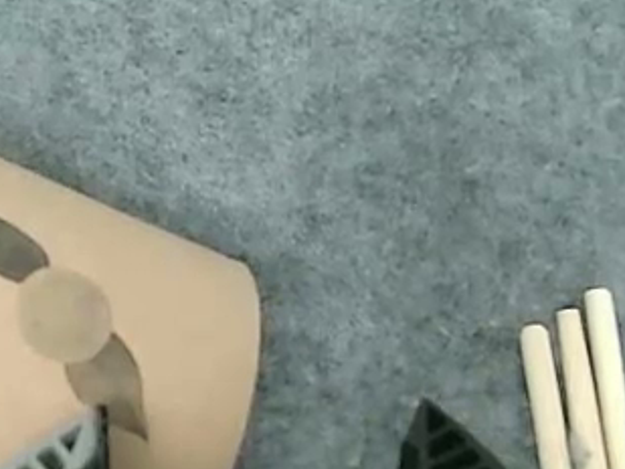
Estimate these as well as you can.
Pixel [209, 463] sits 14.7 centimetres from the camera.
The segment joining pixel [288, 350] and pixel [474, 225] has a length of 5.2 centimetres.
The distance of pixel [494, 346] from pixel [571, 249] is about 3.0 centimetres.
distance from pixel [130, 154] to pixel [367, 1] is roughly 6.7 centimetres
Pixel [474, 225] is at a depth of 21.0 centimetres.
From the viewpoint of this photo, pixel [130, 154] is 19.6 centimetres away.
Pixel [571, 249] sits 21.4 centimetres from the camera.
